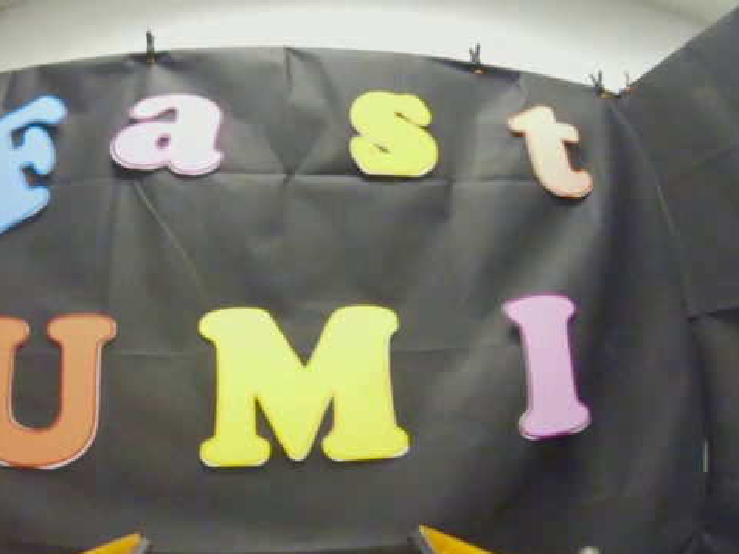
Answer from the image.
depth at point x=651, y=165 (centimetres): 122
depth at point x=545, y=72 (centimetres): 139
depth at point x=53, y=34 (centimetres): 126
depth at point x=367, y=245 (centimetres): 99
depth at point x=160, y=42 (centimetres): 120
